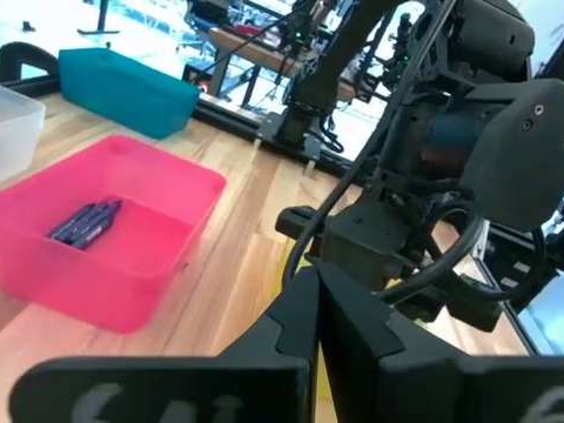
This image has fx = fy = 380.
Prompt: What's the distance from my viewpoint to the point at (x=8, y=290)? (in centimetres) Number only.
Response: 26.8

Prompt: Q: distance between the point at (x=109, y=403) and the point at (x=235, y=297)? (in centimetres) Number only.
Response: 32.5

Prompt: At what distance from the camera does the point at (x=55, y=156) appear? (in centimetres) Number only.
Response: 43.7

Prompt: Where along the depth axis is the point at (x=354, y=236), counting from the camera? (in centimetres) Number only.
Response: 24.2

